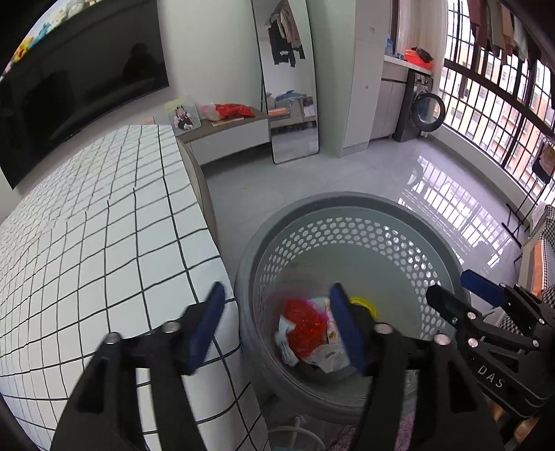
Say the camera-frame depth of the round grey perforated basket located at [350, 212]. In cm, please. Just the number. 27
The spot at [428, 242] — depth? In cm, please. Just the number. 23
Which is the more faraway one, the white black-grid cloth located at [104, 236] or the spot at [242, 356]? white black-grid cloth located at [104, 236]
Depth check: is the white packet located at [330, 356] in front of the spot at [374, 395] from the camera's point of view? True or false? false
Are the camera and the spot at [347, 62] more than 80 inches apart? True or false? false
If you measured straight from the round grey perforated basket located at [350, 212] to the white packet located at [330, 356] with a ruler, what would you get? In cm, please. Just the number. 23
